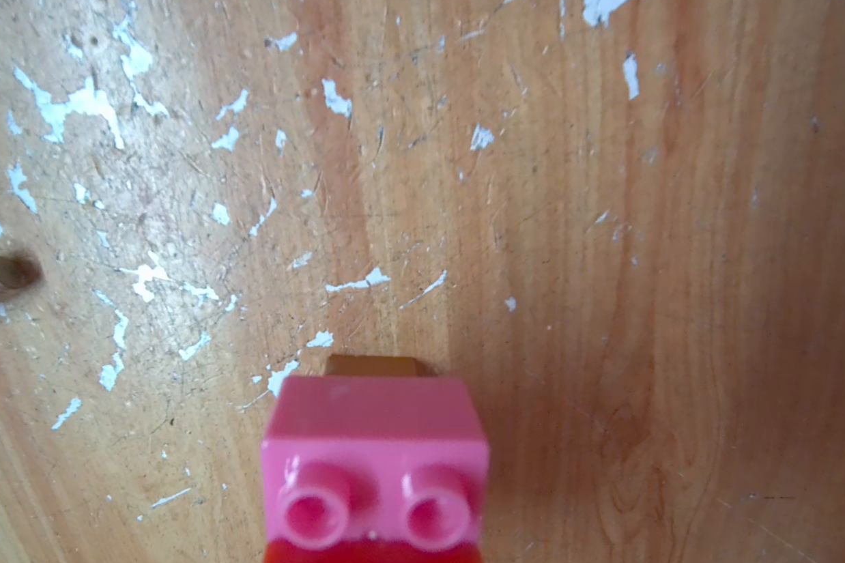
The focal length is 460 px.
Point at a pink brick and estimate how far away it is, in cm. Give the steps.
Position in the image: (372, 447)
Opposite edges: (262, 461), (488, 464)
Size in pixels = √((488 - 262)² + (464 - 461)²) = 226 px
True size ≈ 3.4 cm
Depth = focal length · true size / size in pixels = 460 · 3.4 / 226 = 6.9 cm
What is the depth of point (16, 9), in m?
0.134
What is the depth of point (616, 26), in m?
0.127
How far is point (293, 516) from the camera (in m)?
0.066
